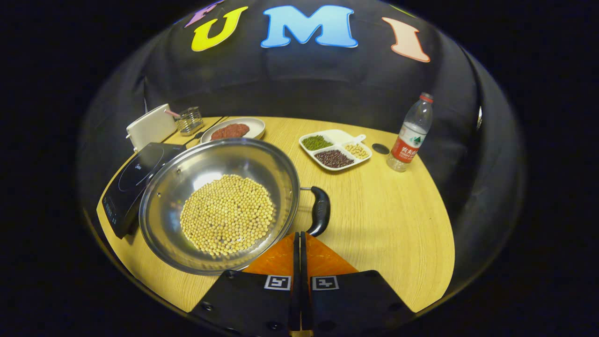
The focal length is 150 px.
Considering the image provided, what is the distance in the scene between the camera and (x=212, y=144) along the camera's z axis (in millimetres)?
267

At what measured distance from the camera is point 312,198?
0.884 feet

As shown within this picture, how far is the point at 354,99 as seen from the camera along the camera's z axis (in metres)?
0.470

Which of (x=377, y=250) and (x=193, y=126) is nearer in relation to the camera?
(x=377, y=250)

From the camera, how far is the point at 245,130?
1.471 feet

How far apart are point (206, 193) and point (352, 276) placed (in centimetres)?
27.9

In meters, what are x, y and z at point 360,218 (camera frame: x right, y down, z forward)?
(0.103, 0.090, 0.232)

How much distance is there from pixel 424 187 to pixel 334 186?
0.244 m

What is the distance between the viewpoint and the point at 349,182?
300 mm

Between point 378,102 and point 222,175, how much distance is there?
0.571 metres

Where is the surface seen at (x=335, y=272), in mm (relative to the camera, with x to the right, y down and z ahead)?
(23, 74, 76)

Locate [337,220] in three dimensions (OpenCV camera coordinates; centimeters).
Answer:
(6.1, 9.1, 23.1)

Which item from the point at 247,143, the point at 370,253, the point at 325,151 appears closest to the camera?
the point at 370,253

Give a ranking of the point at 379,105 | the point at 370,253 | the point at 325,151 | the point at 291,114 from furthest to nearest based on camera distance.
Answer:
the point at 291,114 > the point at 379,105 > the point at 325,151 > the point at 370,253

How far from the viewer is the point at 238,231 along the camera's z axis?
0.198m

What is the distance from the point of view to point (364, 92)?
44.0 centimetres

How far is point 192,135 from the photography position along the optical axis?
0.454 meters

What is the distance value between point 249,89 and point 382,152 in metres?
0.567

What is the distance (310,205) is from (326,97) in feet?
1.488

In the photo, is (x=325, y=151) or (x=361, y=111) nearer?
(x=325, y=151)

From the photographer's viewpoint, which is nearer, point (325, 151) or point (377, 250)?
point (377, 250)

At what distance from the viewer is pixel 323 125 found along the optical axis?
51.9 centimetres

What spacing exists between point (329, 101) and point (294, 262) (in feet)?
1.855
